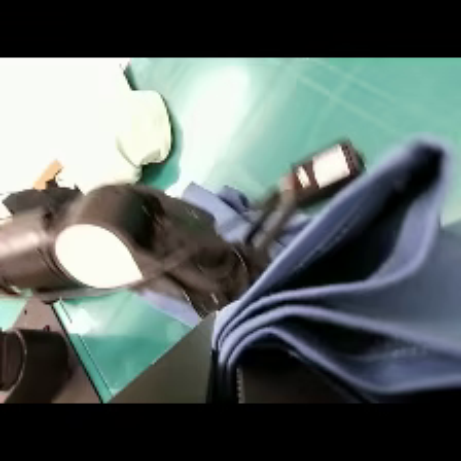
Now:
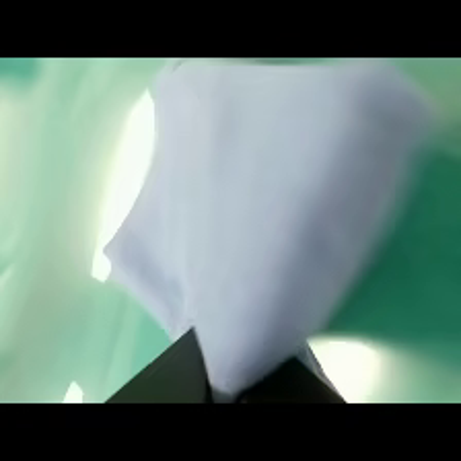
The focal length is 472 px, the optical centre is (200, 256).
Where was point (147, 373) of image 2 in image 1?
on the gripper
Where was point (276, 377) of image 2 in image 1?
on the gripper
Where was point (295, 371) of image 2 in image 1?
on the gripper
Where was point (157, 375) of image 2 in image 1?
on the gripper
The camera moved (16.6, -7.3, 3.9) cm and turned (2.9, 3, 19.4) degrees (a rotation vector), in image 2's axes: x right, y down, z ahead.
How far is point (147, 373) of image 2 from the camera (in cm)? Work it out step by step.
Match in image 1: it moves with the camera, so can't triangulate
Depth ≈ 11.6 cm
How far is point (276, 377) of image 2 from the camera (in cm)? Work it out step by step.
Match in image 1: it moves with the camera, so can't triangulate
Depth ≈ 11.6 cm
